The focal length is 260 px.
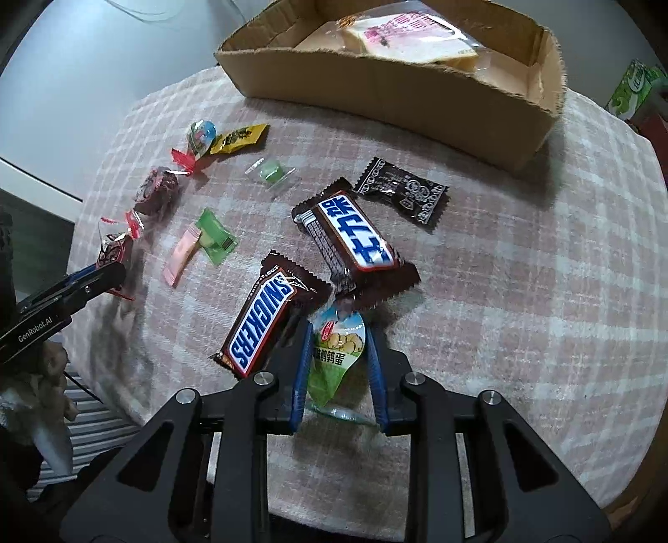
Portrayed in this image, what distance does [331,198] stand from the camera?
0.451 feet

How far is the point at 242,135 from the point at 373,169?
0.111 m

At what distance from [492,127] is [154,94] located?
0.464m

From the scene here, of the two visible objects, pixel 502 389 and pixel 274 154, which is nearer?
pixel 502 389

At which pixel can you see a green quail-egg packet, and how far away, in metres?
(336,355), 0.108 metres

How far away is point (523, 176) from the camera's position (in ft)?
0.427

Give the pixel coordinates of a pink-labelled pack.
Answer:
(401, 33)

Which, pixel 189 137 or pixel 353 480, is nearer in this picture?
pixel 353 480

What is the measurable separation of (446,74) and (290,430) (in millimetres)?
154

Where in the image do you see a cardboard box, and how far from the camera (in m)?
(376, 87), 0.124 m

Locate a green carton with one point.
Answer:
[633,87]

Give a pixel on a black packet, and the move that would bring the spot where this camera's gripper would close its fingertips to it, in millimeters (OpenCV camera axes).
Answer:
[403, 190], offset (37, -78, 8)

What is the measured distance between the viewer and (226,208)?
0.174m

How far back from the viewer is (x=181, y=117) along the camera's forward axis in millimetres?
225

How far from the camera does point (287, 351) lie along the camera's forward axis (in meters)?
0.093

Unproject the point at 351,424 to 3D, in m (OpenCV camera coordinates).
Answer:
(0.009, 0.088, 0.122)

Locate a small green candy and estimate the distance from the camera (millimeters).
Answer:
(269,170), 159 millimeters

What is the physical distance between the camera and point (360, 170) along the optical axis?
0.514ft

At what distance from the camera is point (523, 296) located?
0.384 feet

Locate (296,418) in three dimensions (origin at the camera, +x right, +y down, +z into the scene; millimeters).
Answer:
(-12, 46, 66)

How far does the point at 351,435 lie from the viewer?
4.73 inches

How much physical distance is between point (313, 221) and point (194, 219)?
0.111 metres

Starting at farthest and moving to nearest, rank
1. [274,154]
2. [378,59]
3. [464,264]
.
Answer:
[274,154]
[464,264]
[378,59]
